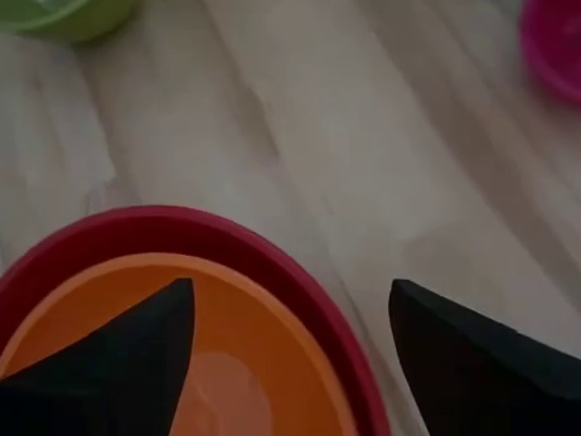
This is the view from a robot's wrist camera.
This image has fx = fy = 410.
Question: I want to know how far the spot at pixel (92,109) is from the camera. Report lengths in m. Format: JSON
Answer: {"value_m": 0.38}

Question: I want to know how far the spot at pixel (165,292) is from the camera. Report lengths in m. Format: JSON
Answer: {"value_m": 0.09}

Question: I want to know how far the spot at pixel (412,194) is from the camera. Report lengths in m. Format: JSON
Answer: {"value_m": 0.31}

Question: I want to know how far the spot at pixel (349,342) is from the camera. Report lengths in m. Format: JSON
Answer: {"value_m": 0.19}

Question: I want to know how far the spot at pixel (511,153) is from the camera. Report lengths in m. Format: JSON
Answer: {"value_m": 0.31}

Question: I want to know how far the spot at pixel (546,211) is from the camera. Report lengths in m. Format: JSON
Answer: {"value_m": 0.29}

